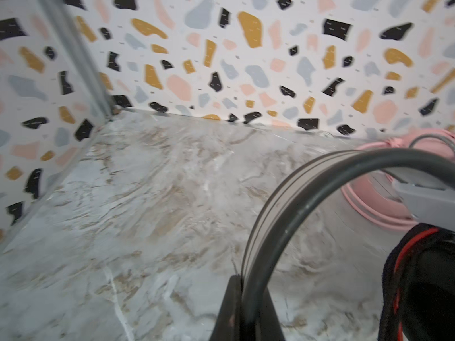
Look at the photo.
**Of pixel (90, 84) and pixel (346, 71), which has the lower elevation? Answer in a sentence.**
The one that's lower is pixel (90, 84).

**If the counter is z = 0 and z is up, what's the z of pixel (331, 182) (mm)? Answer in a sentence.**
Pixel (331, 182) is 247 millimeters above the counter.

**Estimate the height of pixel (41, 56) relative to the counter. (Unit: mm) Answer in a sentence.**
Measured up from the counter, pixel (41, 56) is at 128 millimeters.

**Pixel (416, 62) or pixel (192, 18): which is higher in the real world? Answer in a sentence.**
The one that's higher is pixel (192, 18).

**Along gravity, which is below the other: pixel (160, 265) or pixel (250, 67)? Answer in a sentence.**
The one that's lower is pixel (160, 265).

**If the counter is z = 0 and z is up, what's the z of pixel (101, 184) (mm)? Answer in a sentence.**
Pixel (101, 184) is 0 millimeters above the counter.

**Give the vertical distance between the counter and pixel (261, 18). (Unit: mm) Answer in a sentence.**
Pixel (261, 18) is 199 millimeters above the counter.

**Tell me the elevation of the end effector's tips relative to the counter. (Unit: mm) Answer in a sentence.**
The tool tip's height over the counter is 194 millimeters.

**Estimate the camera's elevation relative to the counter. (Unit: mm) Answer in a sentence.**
The lens's height over the counter is 299 millimeters.

